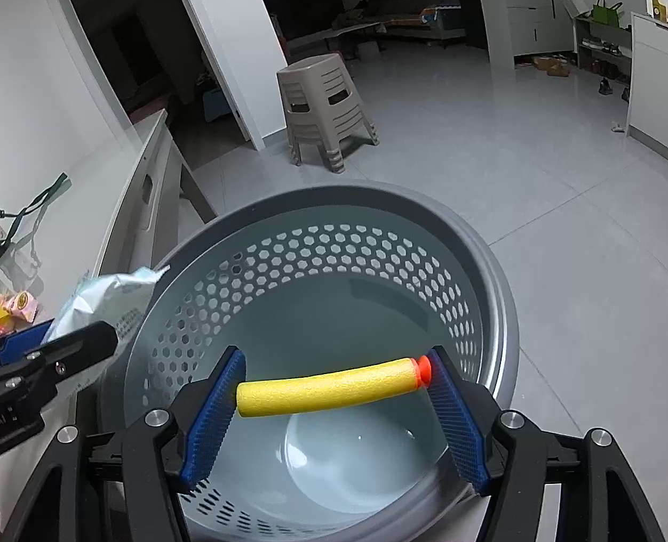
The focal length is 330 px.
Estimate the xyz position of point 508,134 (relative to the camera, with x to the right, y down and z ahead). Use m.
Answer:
(0.994, -0.790, 1.569)

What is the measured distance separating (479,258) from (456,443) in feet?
0.346

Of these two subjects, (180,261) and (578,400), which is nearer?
(180,261)

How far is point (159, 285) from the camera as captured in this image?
24.1cm

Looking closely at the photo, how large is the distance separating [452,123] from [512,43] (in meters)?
1.621

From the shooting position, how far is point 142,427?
2.51 inches

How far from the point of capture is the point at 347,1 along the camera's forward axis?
5141 millimetres

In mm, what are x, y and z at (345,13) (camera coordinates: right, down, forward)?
(224, -5139, 5027)

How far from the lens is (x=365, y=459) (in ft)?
1.065

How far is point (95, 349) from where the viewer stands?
0.387 feet

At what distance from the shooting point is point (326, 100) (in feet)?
4.812

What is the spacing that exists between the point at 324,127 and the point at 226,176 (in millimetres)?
879

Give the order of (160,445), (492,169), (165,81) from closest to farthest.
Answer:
(160,445)
(492,169)
(165,81)

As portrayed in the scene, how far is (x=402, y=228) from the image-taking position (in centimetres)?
23.2

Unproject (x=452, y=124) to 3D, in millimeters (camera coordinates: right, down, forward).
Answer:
(723, -903, 1779)

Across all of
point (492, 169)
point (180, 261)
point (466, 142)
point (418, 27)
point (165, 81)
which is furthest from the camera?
point (165, 81)

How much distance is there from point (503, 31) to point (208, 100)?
3.134 meters

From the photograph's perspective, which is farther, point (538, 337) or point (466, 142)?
point (466, 142)

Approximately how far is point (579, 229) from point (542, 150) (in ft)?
2.084

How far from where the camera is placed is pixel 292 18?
4.980 metres

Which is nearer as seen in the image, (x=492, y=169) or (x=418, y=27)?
(x=492, y=169)

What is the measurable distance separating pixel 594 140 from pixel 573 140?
164 mm

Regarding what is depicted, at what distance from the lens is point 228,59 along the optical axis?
1.752 metres
